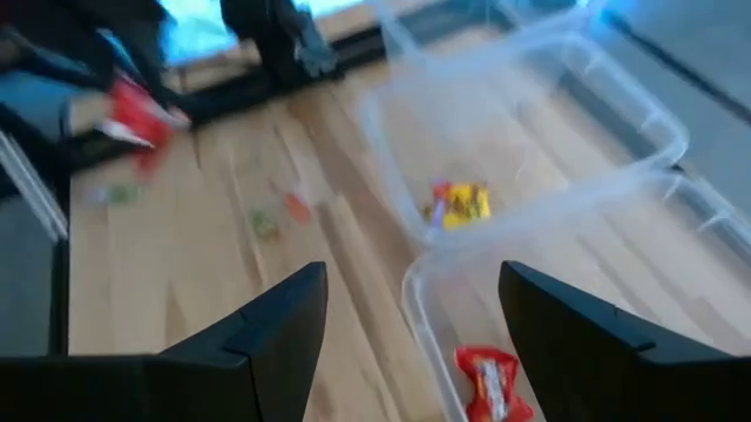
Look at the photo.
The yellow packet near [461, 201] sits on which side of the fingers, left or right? Right, as far as I can tell.
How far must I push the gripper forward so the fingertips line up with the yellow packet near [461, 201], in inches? Roughly 12.6 inches ahead of the tips.
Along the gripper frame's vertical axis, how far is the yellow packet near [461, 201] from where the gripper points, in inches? It's 3.4 inches down in the gripper's frame.
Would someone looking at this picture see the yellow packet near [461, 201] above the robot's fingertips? Yes.
